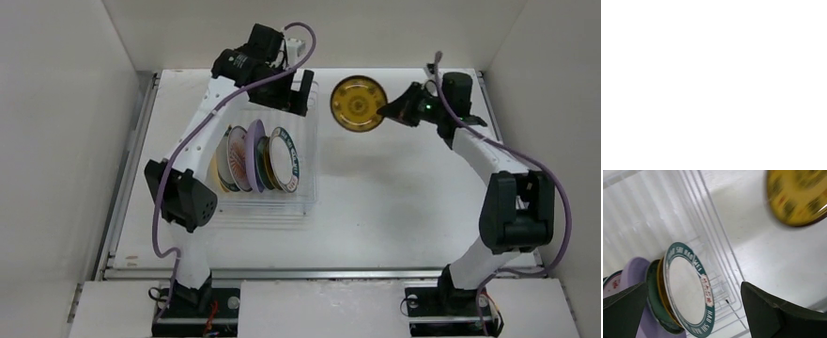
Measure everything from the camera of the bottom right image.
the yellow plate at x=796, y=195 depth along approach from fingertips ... 27 cm.
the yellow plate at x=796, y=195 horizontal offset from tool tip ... 23 cm to the right.
